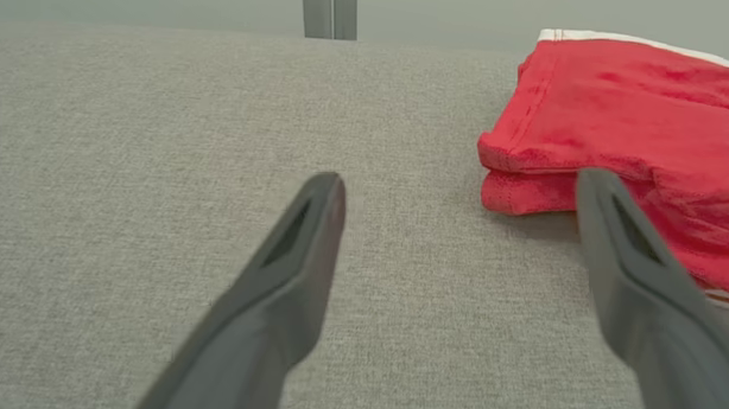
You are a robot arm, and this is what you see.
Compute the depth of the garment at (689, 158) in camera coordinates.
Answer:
23.1cm
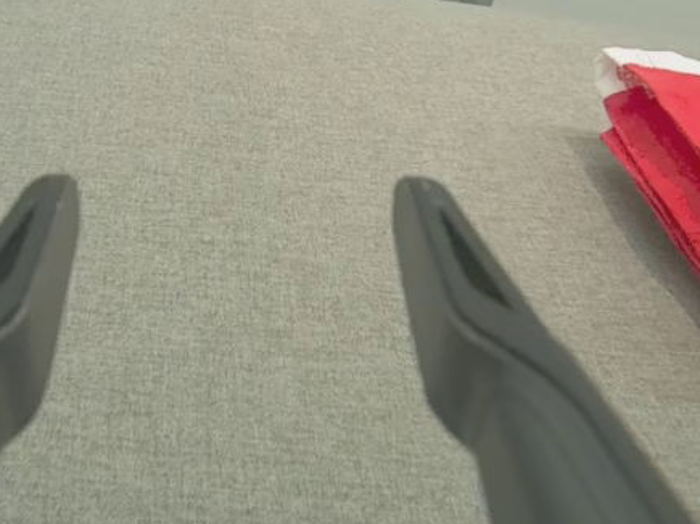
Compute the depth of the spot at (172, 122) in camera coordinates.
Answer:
30.6cm
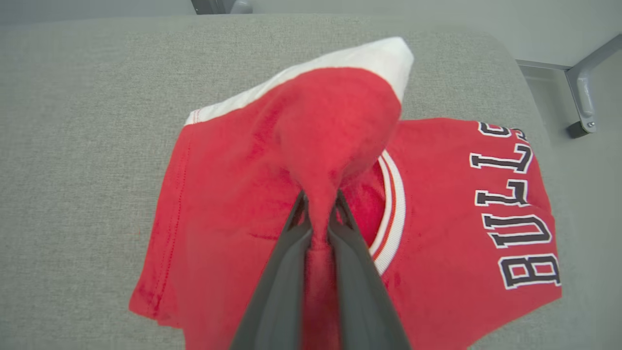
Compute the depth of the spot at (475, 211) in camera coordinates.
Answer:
18.0cm
